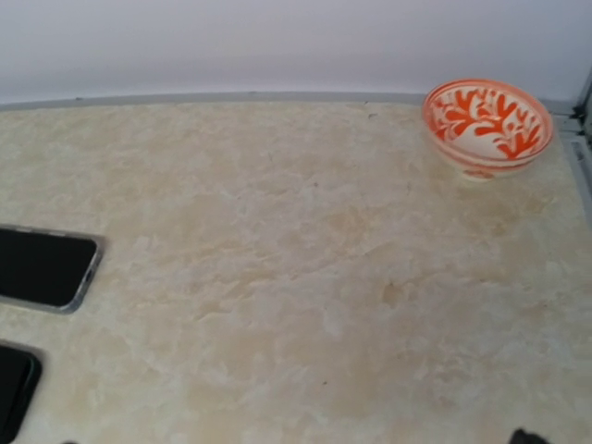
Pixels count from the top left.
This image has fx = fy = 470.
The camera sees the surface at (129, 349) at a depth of 344 mm.
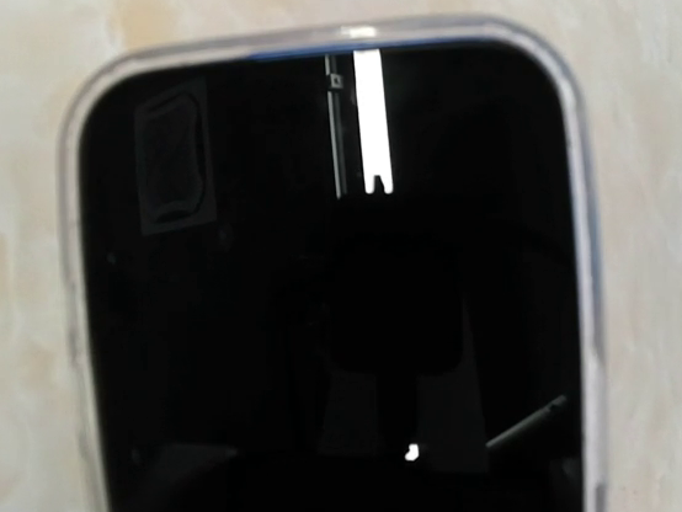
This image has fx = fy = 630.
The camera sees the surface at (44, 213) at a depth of 95 mm.
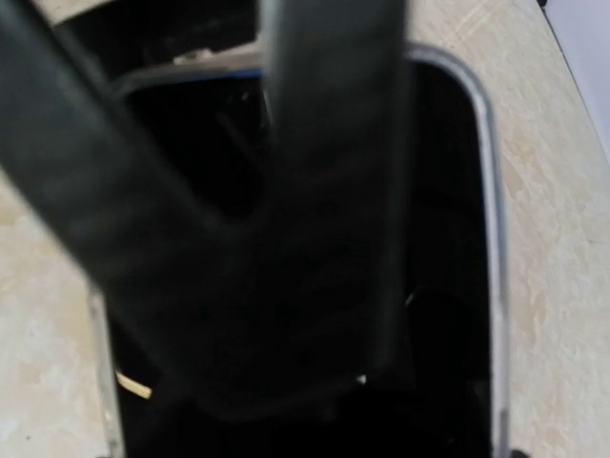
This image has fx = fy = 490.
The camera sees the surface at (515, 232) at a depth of 367 mm.
